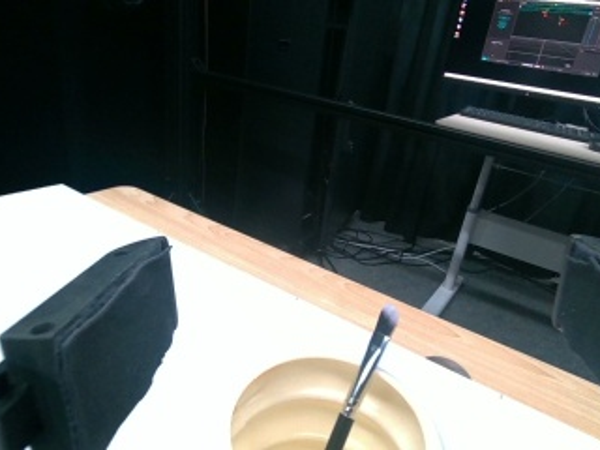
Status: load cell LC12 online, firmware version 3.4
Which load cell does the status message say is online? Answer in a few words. Load cell LC12
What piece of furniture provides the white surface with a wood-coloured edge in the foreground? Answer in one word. Table
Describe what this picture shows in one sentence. A small brush with a dark handle rests in a round, cream-coloured container on a white surface with a wooden edge, between dark gripper fingers, with a computer desk and tangled cables in the dim background.
Which one is less deep in the scene, the brush near [362, 381] or the spot at [240, 60]? Reply in plain English. Closer: the brush near [362, 381]
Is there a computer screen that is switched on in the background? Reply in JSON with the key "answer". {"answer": "yes"}
